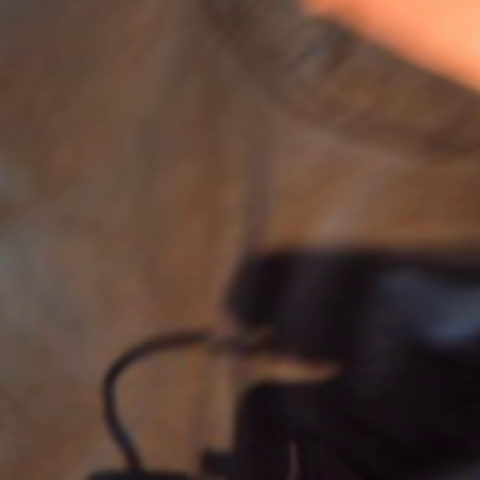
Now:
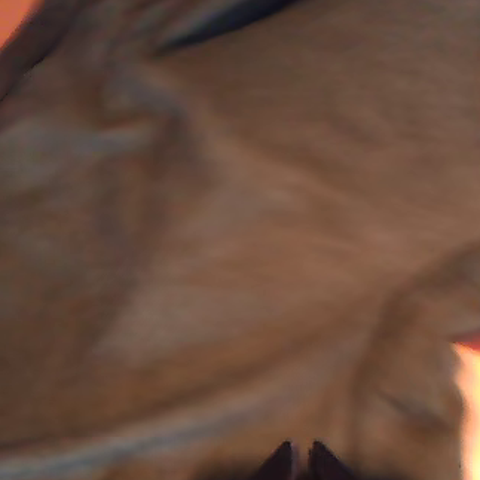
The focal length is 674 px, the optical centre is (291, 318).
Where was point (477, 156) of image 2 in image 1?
[353, 139]
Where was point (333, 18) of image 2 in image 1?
out of view
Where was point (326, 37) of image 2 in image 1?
out of view
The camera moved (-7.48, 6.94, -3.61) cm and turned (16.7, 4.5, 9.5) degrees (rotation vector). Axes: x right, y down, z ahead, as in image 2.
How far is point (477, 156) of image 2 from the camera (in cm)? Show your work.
Match in image 1: (353, 139)
Lens distortion: small
Corrected for the turn = (353, 139) rotated by (-16.7, -4.5, -9.5) degrees = (285, 336)
Disparity in x = 285 - 477 = -192 px
Pixels from centre = 285 - 291 = -6 px
Depth = (focal length * move right - pixels from centre * move ahead) / disparity = (674 * (-7.48) - (-6) * (-3.61)) / (-192) = (-5041.52 - 21.66) / (-192) = -5063.18 / (-192) = 26.4 cm
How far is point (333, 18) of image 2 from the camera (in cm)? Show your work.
Match in image 1: out of view, so can't triangulate
Depth: about 30.5 cm
